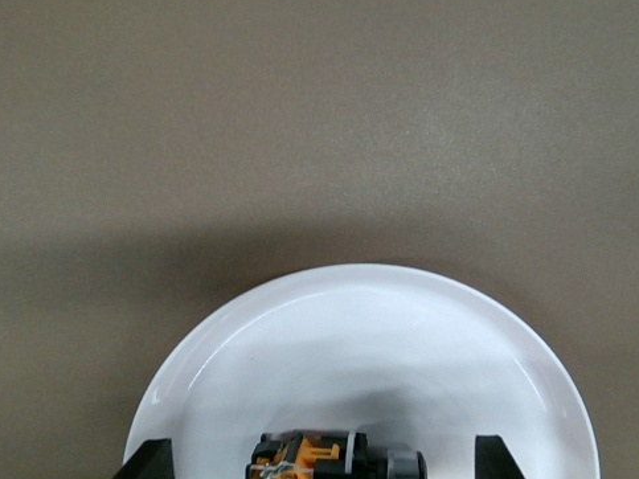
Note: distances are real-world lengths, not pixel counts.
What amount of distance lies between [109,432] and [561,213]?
0.206m

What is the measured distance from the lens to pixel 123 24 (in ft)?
0.666

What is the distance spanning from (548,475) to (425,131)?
0.150 meters

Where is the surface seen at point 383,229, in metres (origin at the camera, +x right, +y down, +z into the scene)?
(0.026, -0.004, 0.203)

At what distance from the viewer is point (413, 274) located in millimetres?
191

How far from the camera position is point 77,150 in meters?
0.207

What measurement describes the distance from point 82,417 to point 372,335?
0.124 meters

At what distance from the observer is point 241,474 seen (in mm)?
210

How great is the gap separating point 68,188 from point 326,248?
10.4 cm

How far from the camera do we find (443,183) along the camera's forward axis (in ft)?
0.659

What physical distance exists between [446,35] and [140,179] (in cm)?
13.1

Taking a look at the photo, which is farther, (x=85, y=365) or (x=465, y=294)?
(x=85, y=365)

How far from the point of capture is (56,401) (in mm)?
214

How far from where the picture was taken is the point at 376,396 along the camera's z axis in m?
0.206

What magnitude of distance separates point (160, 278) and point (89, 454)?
0.081 m

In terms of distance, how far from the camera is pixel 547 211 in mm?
199

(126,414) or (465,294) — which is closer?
(465,294)

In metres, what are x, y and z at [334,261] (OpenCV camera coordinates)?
(0.006, 0.009, 0.206)

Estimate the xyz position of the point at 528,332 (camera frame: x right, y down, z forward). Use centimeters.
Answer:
(8.0, 3.6, 18.8)

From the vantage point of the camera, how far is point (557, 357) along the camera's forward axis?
0.668 ft

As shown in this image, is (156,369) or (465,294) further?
(156,369)
